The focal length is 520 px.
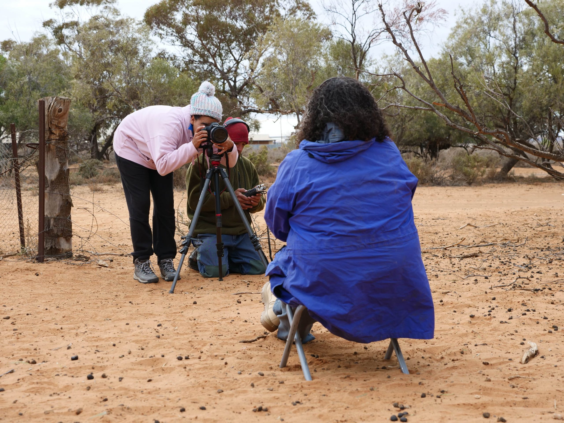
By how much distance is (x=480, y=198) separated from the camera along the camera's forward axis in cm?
1143

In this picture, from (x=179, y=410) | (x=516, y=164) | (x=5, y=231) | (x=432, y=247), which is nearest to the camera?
(x=179, y=410)

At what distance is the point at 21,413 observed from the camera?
6.66 ft

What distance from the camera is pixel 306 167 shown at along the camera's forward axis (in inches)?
89.4

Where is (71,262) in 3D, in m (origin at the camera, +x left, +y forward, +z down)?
(2.00, 4.95, 0.49)

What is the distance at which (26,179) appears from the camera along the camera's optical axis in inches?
266

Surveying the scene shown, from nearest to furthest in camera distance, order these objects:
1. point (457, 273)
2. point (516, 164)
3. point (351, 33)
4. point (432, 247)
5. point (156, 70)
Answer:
1. point (457, 273)
2. point (432, 247)
3. point (351, 33)
4. point (156, 70)
5. point (516, 164)

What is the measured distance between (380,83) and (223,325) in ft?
41.3

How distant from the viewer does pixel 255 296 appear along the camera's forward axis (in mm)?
3916

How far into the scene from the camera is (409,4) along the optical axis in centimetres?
903

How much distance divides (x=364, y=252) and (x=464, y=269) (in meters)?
2.77

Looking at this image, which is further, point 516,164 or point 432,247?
point 516,164

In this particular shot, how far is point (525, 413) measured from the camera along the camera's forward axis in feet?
6.66

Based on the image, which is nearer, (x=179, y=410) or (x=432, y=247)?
(x=179, y=410)

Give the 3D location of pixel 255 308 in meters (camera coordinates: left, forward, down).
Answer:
(0.18, 3.59, 0.66)

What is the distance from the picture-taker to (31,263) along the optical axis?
4.90 metres

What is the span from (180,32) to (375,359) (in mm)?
24041

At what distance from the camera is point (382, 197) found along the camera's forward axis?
2.23m

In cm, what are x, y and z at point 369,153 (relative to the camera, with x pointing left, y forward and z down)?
(-39, 229, -25)

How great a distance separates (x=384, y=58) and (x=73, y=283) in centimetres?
1721

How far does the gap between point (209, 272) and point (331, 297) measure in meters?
2.46

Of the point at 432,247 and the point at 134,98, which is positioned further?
the point at 134,98

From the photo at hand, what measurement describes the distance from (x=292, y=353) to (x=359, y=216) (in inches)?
36.1
